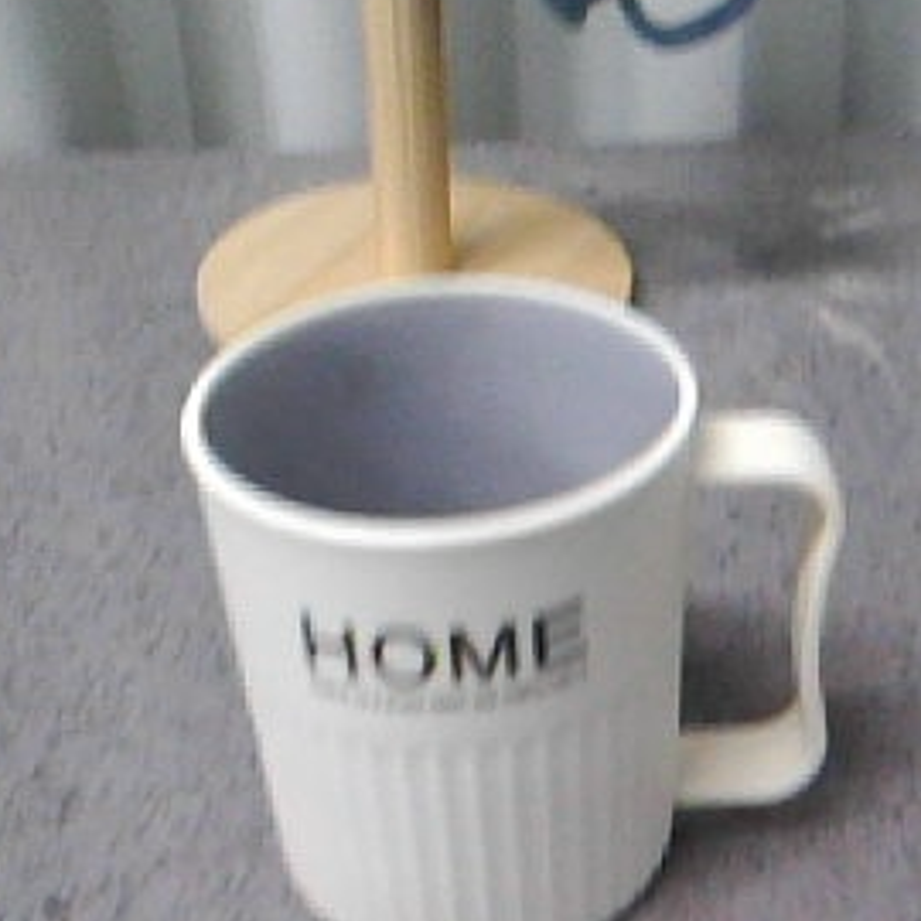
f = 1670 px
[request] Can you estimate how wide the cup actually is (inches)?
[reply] 4.0
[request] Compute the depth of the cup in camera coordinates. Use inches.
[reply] 9.7
